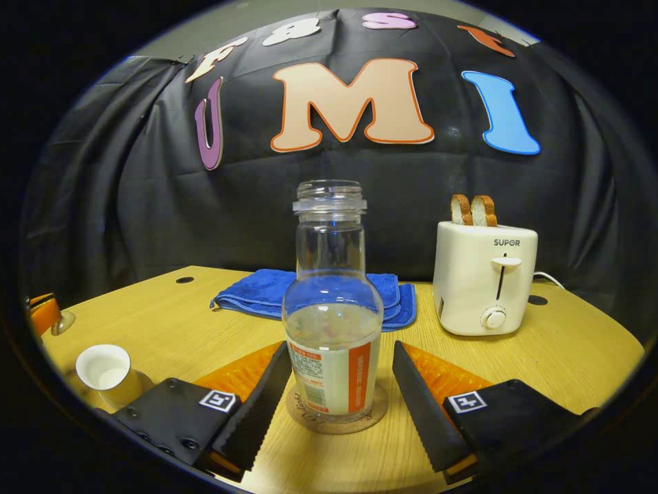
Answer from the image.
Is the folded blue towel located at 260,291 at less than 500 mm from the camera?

Yes.

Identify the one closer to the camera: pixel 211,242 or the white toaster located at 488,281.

The white toaster located at 488,281.

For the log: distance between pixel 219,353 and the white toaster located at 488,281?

350 mm.

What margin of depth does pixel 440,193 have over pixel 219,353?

177 mm.

